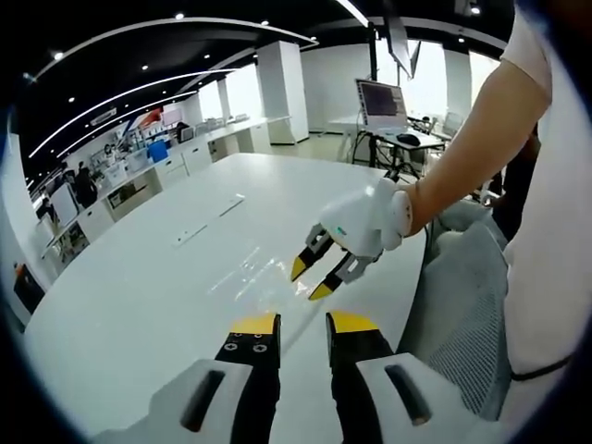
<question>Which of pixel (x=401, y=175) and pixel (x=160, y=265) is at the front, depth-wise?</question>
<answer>pixel (x=160, y=265)</answer>
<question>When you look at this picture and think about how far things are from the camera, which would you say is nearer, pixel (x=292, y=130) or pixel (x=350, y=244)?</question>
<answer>pixel (x=350, y=244)</answer>
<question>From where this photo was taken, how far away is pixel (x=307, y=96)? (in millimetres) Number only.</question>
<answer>4486</answer>
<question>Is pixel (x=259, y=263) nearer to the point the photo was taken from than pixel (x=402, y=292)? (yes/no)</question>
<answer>No</answer>
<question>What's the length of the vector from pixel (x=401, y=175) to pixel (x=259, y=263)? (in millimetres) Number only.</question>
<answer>653</answer>
